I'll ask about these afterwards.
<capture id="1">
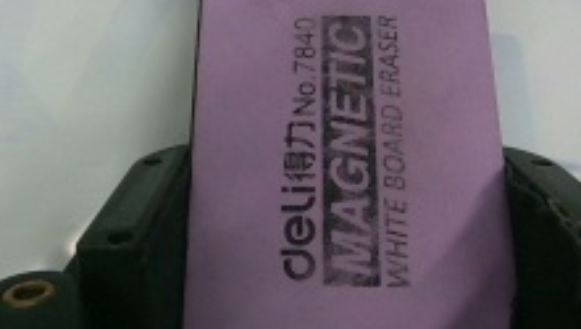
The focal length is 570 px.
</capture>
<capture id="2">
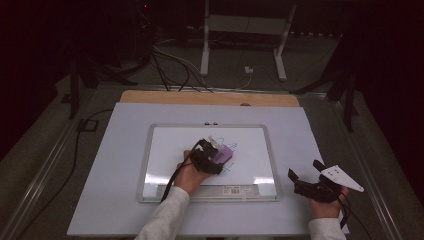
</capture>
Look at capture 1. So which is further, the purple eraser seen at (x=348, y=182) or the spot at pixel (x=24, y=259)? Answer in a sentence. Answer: Given the purple eraser seen at (x=348, y=182) and the spot at pixel (x=24, y=259), the farther one from the lens is the spot at pixel (x=24, y=259).
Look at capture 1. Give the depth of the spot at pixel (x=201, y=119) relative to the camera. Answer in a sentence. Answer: The z-distance from the camera to the spot at pixel (x=201, y=119) is 87 millimeters.
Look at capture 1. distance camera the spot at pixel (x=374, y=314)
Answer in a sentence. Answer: The distance between the lens and the spot at pixel (x=374, y=314) is 79 millimeters.
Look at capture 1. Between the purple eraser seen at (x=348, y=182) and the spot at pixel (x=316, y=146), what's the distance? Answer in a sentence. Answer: The estimated distance from the spot at pixel (x=316, y=146) to the purple eraser seen at (x=348, y=182) is 7 millimeters.
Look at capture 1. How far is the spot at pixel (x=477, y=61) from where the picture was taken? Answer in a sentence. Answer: In camera coordinates, the spot at pixel (x=477, y=61) has a depth of 91 millimeters.
